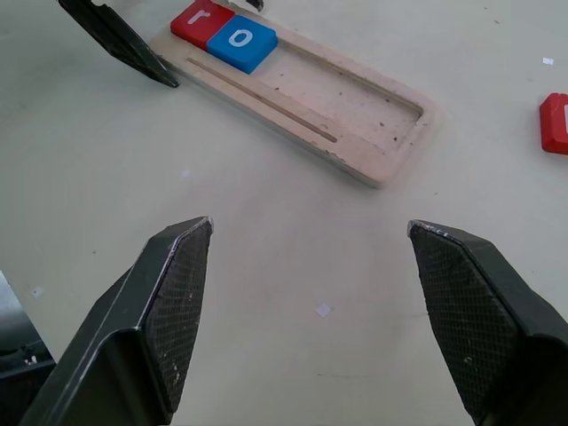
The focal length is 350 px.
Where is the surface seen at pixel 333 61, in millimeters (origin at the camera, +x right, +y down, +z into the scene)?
(32, -91, 209)

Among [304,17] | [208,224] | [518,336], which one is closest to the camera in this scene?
[518,336]

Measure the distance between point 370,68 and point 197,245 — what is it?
167mm

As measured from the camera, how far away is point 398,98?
0.651ft

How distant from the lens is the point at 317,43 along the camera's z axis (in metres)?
0.216

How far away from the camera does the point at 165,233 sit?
0.081 m

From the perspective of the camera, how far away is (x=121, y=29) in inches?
8.01

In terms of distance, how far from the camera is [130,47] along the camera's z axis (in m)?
0.207

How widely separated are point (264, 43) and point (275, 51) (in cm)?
1.3

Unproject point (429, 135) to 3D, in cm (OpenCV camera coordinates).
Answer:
(8.1, -4.2, 18.8)

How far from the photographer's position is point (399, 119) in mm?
194

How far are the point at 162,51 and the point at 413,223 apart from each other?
0.202 metres

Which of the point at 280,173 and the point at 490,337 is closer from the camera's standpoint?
the point at 490,337

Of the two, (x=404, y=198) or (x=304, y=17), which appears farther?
(x=304, y=17)

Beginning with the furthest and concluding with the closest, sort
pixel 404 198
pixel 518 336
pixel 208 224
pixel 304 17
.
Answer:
pixel 304 17
pixel 404 198
pixel 208 224
pixel 518 336

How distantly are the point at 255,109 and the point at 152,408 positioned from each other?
16.5 cm

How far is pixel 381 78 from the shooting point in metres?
0.201

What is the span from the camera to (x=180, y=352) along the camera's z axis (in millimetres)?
72

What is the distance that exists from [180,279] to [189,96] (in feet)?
0.562

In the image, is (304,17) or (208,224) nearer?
(208,224)

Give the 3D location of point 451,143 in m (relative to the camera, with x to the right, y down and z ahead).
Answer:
(0.092, -0.037, 0.185)

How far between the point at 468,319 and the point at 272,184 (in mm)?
128

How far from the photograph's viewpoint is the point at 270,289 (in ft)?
0.522
